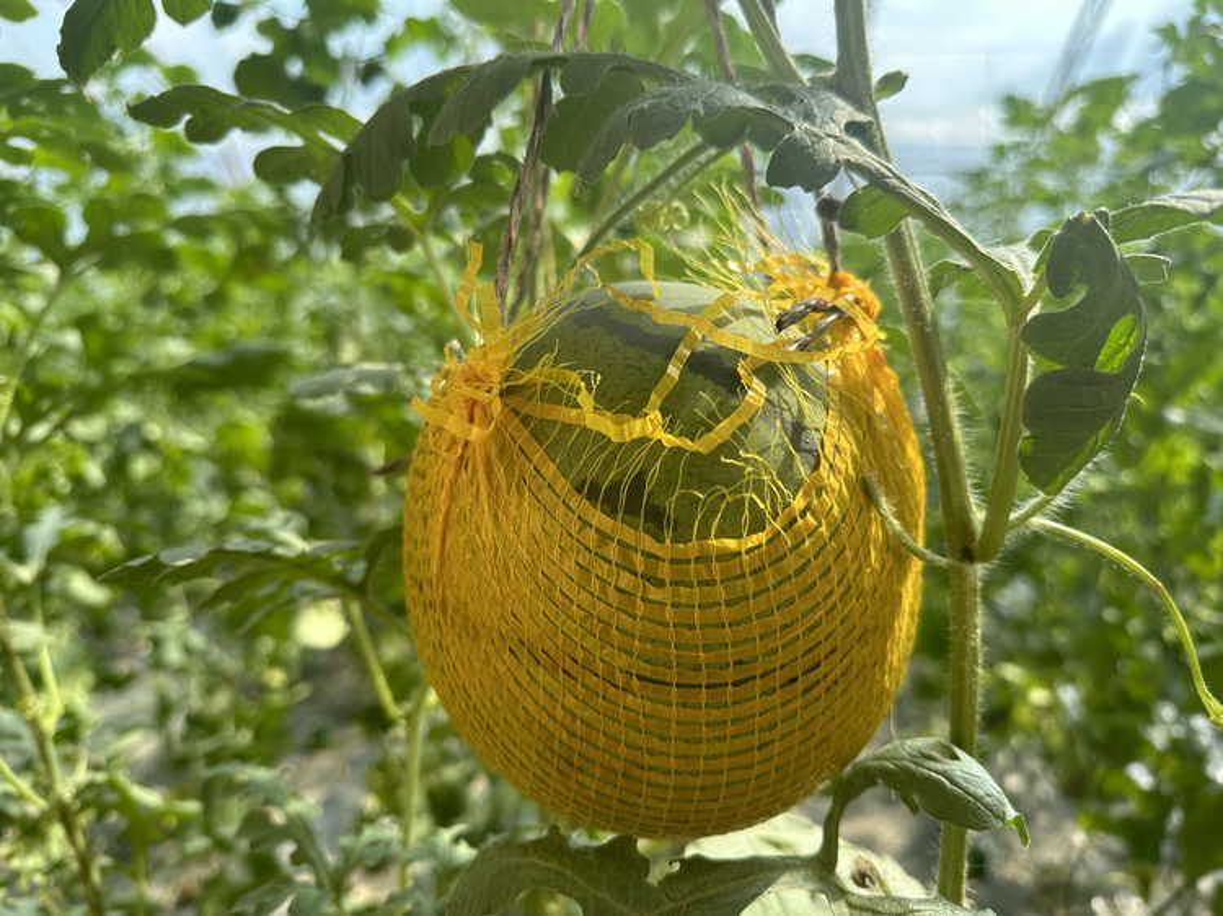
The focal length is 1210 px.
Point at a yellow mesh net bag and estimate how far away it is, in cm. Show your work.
Position in the image: (667, 545)
Opposite edges: (633, 833), (692, 286)
Size in pixels = sqrt((692 - 633)**2 + (833 - 286)**2) = 550 px
Actual size ~ 17.8 cm
Distance = focal length * actual size / size in pixels = 1210 * 17.8 / 550 = 39.2 cm
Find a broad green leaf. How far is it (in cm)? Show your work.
Position in the image: (640, 895)
Opposite edges: (463, 876), (967, 910)
Size in pixels = sqrt((967 - 463)**2 + (910 - 876)**2) = 505 px
Actual size ~ 17.4 cm
Distance = focal length * actual size / size in pixels = 1210 * 17.4 / 505 = 41.7 cm
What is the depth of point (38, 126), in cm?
57.8
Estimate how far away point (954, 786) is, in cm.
38.4
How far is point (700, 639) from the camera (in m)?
0.375
